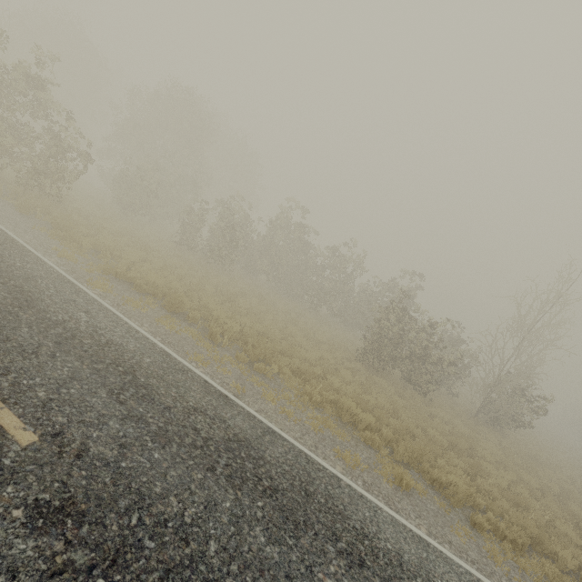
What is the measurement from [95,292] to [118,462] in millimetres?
6065

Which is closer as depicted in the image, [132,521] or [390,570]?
[132,521]

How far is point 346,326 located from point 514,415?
13.1m

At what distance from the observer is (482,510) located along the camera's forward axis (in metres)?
8.18

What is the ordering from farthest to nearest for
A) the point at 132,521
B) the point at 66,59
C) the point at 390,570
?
the point at 66,59 → the point at 390,570 → the point at 132,521

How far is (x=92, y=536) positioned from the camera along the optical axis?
286cm

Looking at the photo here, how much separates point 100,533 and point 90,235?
13072 mm

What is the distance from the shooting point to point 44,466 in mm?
3223

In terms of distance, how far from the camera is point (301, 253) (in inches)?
1034

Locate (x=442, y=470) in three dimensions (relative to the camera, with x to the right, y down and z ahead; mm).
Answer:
(4410, 5232, 8477)

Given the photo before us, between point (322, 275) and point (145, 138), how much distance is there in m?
21.2

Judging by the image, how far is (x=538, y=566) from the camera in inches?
273

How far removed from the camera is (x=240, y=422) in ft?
19.3

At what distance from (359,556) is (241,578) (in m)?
2.06

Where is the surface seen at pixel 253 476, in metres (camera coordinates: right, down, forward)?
(-0.61, 2.98, 4.69)

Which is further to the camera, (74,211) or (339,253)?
(339,253)

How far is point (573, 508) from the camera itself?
441 inches

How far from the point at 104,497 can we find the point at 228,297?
37.3 feet

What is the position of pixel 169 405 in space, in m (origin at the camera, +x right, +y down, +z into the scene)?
(-2.18, 2.05, 5.22)

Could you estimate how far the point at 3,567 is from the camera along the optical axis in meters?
2.38

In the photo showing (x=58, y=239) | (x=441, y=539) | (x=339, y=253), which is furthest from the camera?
(x=339, y=253)

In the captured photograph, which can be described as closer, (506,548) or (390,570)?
(390,570)

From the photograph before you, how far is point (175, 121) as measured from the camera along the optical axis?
993 inches
